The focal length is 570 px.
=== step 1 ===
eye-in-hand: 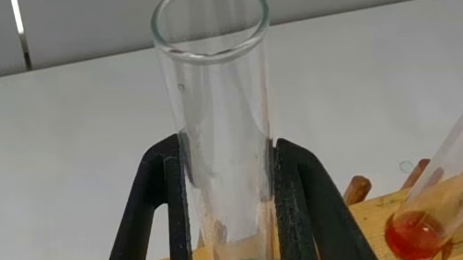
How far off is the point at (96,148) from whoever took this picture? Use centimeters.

30.9cm

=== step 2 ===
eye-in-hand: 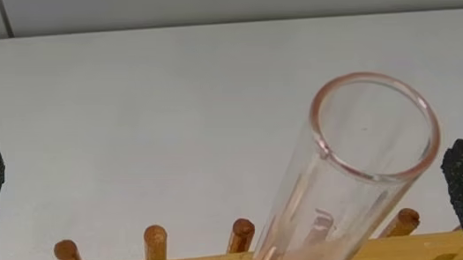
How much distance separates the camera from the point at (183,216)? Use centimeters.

27.9cm

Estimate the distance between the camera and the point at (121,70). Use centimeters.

33.0cm

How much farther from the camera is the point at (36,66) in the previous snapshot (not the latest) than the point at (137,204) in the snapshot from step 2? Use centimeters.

6.3cm

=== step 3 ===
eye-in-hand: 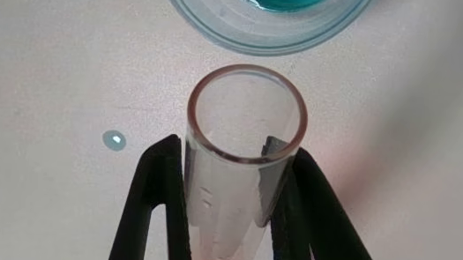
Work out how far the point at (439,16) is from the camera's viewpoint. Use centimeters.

24.1cm

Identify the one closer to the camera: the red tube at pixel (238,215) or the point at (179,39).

The red tube at pixel (238,215)

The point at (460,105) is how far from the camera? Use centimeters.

24.7cm

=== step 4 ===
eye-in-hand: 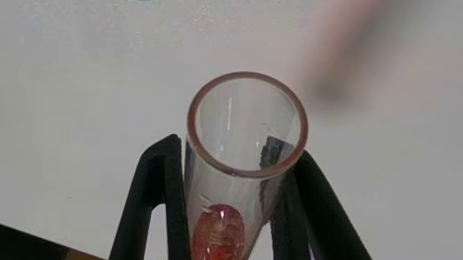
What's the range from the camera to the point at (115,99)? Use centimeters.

29.5cm

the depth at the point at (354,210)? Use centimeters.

33.6cm

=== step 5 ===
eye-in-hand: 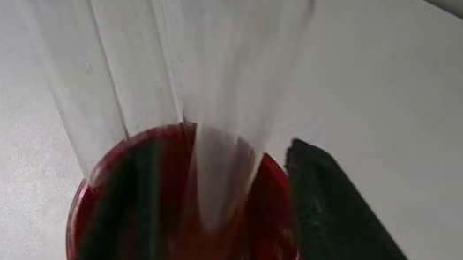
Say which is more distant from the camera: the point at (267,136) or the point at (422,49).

The point at (422,49)

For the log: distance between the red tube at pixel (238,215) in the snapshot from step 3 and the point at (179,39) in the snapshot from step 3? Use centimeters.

17.2cm

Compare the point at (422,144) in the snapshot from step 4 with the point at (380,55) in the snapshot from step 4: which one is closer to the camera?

The point at (380,55) in the snapshot from step 4

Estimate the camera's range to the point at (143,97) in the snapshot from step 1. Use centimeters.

33.7cm

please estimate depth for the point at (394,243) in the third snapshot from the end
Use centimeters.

27.0cm

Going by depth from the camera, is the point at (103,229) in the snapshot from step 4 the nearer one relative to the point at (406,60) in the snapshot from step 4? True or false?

False

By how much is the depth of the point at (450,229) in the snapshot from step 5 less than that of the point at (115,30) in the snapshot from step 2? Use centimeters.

5.3cm

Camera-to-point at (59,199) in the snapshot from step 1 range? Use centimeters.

28.5cm

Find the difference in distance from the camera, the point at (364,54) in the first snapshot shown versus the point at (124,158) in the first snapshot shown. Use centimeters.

7.5cm

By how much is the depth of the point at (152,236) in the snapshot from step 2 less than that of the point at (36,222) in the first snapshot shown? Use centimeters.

8.5cm

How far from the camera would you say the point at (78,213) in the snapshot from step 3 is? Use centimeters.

31.9cm

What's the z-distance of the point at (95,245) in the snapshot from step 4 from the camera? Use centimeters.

48.6cm

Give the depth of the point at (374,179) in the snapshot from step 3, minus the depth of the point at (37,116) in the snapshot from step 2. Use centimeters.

-4.1cm

